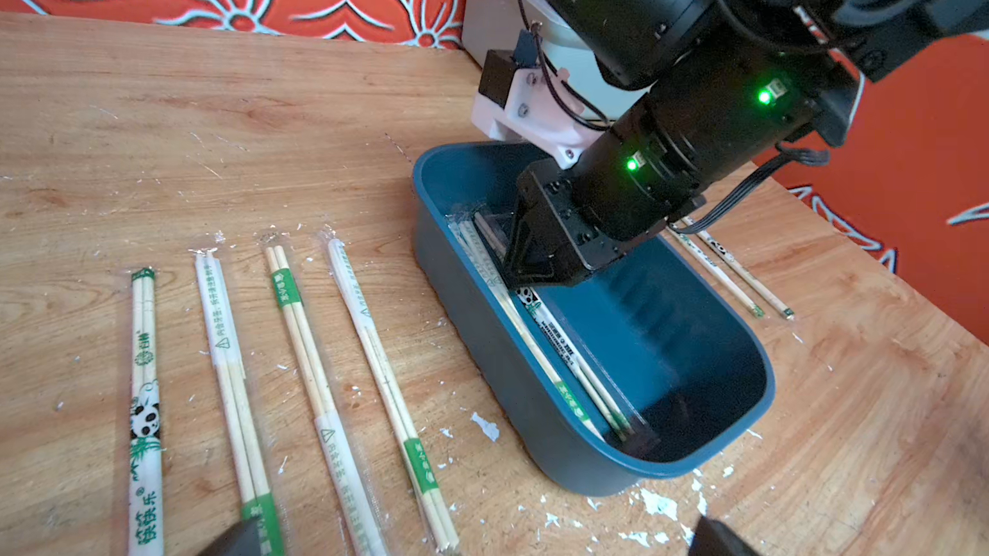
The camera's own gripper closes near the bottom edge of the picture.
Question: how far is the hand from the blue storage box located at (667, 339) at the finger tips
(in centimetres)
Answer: My estimate: 26.3 cm.

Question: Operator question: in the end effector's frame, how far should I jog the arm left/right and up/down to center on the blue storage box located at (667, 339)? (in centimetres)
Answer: Shift 14.4 cm to the right and 7.9 cm down.

